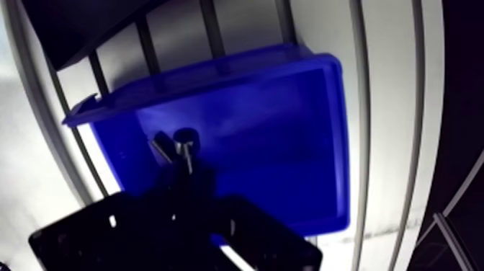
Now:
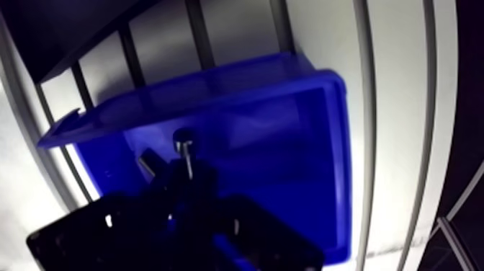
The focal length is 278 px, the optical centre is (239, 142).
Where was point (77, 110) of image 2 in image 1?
[94, 95]
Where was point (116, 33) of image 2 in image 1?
[133, 24]
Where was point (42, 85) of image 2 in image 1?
[58, 73]
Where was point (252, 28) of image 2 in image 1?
[258, 21]
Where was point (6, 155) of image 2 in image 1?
[18, 142]
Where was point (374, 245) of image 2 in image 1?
[371, 226]
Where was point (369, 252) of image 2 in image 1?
[366, 233]
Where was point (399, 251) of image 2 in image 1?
[395, 232]
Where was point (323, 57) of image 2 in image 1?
[322, 44]
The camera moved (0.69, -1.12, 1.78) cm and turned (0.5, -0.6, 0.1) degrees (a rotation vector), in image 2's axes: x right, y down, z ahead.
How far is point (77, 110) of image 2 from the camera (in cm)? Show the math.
Match in image 1: (94, 95)
Lens distortion: too large to triangulate
Depth by eye ≈ 16.9 cm
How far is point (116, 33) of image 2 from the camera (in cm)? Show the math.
Match in image 1: (133, 24)
Lens distortion: too large to triangulate
Depth by eye ≈ 16.1 cm
